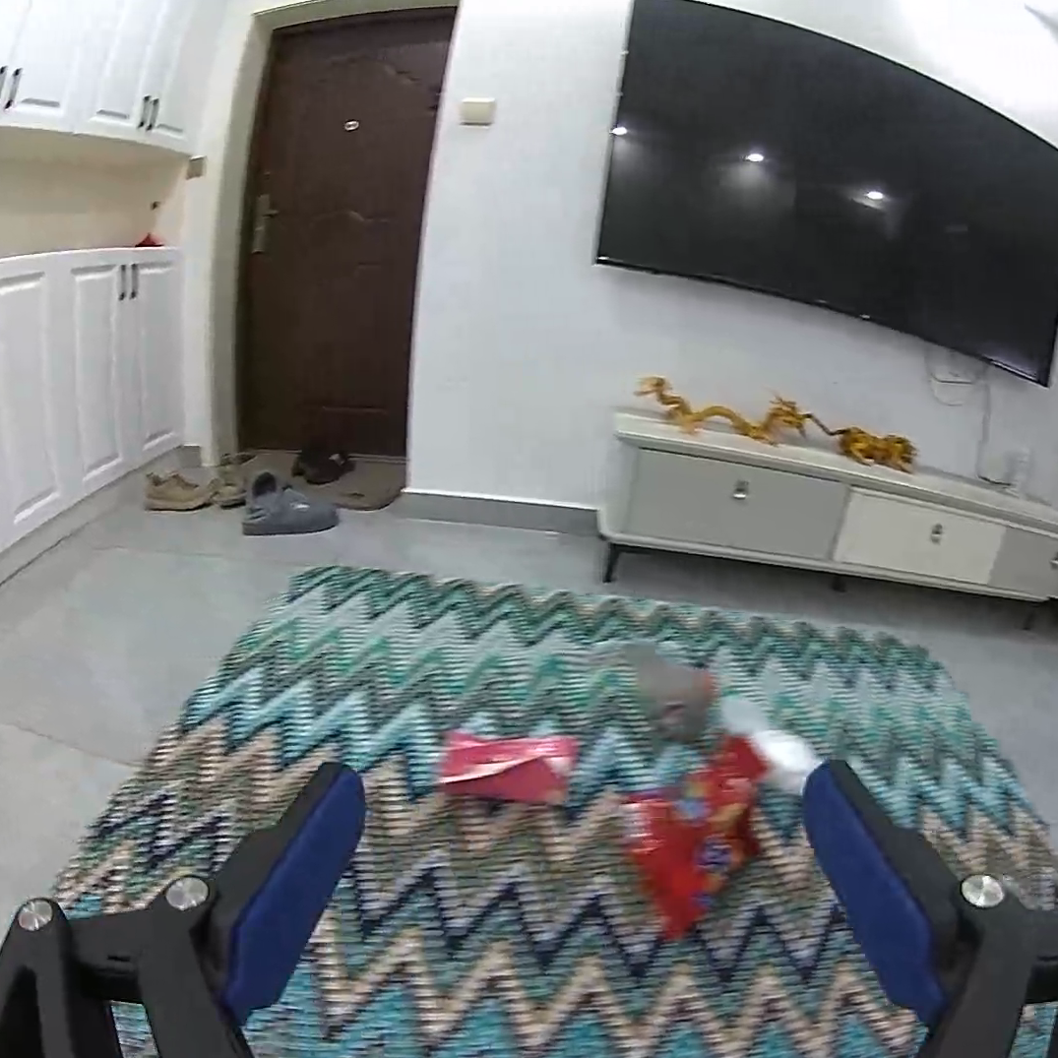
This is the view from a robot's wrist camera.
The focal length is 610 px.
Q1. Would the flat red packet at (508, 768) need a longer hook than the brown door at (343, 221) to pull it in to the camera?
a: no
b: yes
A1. a

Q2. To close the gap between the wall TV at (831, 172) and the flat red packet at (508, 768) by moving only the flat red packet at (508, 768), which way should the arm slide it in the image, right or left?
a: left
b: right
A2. b

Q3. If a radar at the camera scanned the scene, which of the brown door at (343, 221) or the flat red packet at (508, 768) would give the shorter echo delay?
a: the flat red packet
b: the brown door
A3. a

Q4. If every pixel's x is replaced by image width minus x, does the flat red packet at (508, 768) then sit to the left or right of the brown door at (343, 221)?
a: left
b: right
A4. a

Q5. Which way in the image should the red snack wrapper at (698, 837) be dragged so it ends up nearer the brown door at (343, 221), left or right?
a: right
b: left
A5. b

